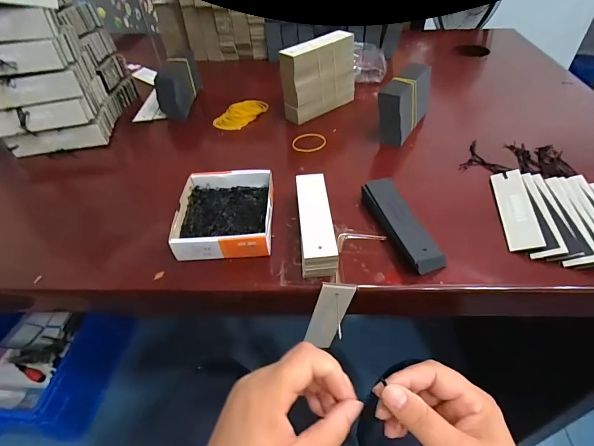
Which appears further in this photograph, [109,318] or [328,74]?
[109,318]

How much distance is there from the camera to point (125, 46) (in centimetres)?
117.4

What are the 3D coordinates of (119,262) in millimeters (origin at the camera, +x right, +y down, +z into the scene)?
(-303, 68, 611)

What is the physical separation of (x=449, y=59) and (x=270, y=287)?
1.122 m

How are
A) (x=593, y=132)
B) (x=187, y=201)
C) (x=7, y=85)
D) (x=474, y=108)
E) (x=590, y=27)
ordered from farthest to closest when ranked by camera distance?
(x=590, y=27), (x=474, y=108), (x=593, y=132), (x=7, y=85), (x=187, y=201)

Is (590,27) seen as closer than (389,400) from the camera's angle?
No

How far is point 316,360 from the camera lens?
0.718 ft

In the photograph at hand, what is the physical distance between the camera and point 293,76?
19.79 inches

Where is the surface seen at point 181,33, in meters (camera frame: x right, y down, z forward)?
(-0.247, -0.405, 0.759)

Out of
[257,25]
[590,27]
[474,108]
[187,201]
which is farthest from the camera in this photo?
[590,27]

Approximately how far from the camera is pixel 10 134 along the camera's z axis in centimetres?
48.7

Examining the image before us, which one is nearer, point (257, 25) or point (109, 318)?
point (257, 25)

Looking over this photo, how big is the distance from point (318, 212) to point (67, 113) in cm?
38.5

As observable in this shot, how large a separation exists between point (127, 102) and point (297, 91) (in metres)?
0.314

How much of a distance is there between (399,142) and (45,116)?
0.489m

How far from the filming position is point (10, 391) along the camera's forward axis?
2.896 ft

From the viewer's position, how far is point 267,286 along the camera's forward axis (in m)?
0.342

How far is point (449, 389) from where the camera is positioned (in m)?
0.233

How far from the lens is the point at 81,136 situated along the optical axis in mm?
519

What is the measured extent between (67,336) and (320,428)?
101.6cm

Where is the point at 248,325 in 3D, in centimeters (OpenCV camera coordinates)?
(-15.5, 32.8, 112.3)

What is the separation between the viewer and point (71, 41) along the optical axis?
0.485 metres

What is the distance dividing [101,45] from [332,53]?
1.206 ft
